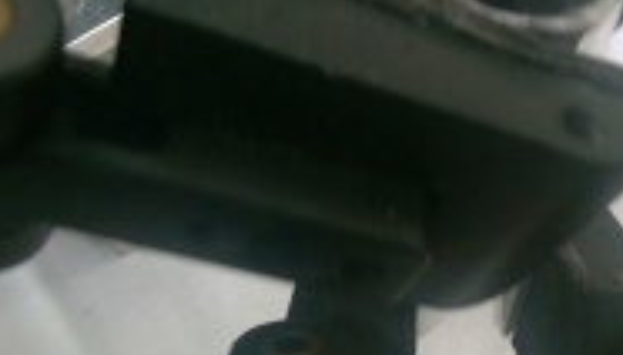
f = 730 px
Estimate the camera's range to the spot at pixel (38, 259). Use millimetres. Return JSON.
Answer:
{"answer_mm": 226}
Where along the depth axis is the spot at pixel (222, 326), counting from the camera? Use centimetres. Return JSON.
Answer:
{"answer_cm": 20.3}
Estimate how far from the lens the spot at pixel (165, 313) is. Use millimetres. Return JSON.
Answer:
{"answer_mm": 208}
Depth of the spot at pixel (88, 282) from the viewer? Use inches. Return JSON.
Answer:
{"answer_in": 8.6}
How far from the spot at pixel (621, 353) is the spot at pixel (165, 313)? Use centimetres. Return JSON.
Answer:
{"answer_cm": 14.7}
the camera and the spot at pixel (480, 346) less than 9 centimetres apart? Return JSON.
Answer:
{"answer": false}
